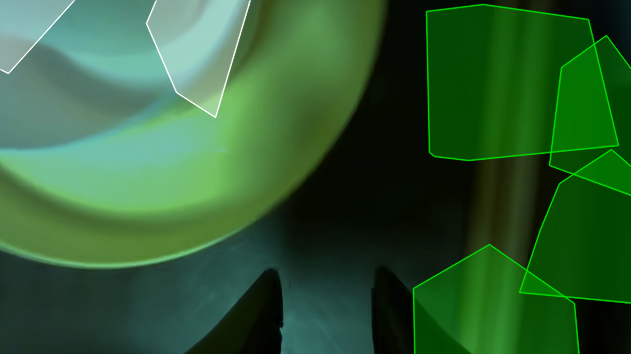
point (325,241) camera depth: 131mm
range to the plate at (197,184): 128mm
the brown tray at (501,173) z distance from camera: 124mm
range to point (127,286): 137mm
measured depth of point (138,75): 134mm
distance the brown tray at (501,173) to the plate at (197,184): 111mm
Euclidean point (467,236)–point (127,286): 132mm
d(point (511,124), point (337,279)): 86mm
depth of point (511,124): 123mm
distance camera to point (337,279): 132mm
